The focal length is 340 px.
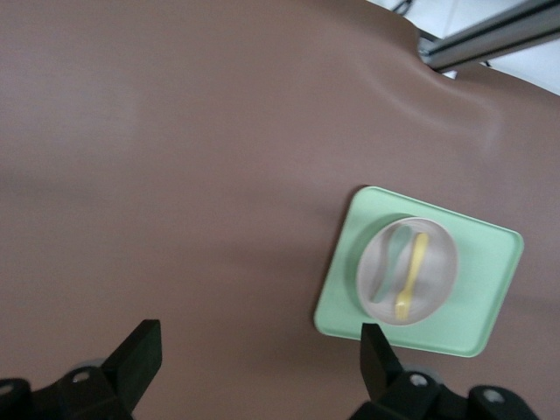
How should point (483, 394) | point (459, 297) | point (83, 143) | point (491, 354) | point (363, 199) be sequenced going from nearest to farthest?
point (483, 394)
point (83, 143)
point (363, 199)
point (459, 297)
point (491, 354)

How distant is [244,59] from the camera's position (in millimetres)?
481

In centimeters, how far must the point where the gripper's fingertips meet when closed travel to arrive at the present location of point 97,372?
7.6

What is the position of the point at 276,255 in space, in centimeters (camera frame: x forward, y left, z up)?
(54.3, 1.1, -6.7)

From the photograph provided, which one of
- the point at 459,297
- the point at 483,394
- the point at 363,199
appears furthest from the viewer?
the point at 459,297

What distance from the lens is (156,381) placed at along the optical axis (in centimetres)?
52.8

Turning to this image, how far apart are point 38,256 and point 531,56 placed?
2.804 feet

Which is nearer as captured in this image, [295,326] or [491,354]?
[295,326]

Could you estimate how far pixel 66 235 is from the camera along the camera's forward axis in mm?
462

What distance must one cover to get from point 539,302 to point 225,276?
0.654 metres

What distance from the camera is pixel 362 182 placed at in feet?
1.831

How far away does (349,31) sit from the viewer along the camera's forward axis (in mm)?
510

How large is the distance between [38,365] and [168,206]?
0.293 meters

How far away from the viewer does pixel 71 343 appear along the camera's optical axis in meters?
0.487

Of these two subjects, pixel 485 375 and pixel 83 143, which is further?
pixel 485 375

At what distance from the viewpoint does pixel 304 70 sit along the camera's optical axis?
0.504 metres

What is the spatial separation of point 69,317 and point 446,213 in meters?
0.628

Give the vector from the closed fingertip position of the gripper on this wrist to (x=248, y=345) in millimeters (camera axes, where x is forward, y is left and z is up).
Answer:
(392, 47, -154)

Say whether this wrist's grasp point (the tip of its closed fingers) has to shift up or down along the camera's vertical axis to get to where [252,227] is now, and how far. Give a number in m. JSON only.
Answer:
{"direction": "up", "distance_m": 0.042}

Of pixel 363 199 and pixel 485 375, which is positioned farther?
pixel 485 375

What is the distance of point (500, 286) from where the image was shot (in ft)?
2.174

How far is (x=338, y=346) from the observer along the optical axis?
0.600m

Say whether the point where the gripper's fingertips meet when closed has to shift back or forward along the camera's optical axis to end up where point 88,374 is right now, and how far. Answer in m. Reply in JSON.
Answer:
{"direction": "back", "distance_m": 0.059}

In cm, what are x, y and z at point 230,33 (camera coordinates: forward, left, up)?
(47.0, 7.3, 25.1)

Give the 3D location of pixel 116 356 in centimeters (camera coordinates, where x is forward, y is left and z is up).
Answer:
(11.8, 5.8, -5.0)

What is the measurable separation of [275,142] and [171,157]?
152 mm

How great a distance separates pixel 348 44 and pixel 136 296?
49.5cm
